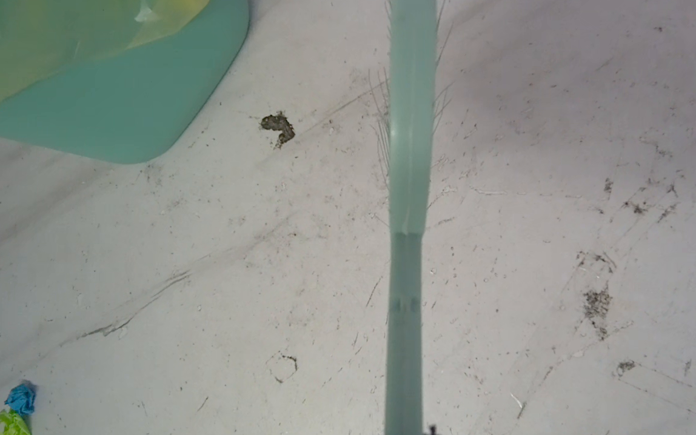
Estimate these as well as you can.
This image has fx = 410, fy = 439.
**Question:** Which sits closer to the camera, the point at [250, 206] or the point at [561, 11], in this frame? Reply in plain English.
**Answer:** The point at [561, 11].

